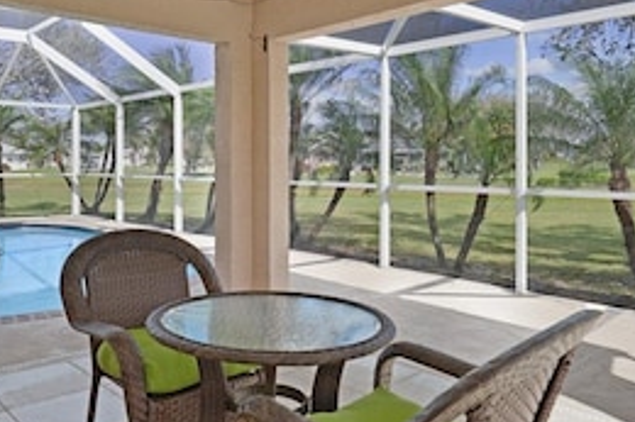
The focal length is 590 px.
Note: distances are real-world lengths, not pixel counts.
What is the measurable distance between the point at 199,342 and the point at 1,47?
32.2 ft

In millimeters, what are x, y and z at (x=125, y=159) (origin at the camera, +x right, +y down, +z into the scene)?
(-3699, -1018, 10823)

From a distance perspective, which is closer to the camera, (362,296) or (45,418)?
(45,418)

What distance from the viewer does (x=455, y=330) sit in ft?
15.6

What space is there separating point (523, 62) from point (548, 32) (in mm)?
433

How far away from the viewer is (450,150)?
22.8 feet

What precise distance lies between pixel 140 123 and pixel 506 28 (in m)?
6.99

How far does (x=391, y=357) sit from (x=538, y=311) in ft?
12.1

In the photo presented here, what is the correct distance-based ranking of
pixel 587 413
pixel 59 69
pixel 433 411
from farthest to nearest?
pixel 59 69
pixel 587 413
pixel 433 411

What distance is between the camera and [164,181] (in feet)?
33.0

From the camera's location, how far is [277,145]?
472cm

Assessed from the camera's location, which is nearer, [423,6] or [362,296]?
[423,6]

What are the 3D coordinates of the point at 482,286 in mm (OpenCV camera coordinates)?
(1647, 732, 6456)

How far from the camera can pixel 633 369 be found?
3997 mm

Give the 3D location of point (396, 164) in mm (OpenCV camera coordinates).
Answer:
(897, -605, 7217)

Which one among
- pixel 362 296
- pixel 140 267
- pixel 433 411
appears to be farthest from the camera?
pixel 362 296

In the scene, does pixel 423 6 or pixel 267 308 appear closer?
pixel 267 308

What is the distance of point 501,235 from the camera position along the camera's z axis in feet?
23.6

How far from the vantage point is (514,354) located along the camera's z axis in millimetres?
1383

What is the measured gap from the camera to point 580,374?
3.87 meters

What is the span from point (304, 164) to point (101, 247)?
6.15 m

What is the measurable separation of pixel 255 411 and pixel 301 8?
134 inches

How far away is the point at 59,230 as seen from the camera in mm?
10520
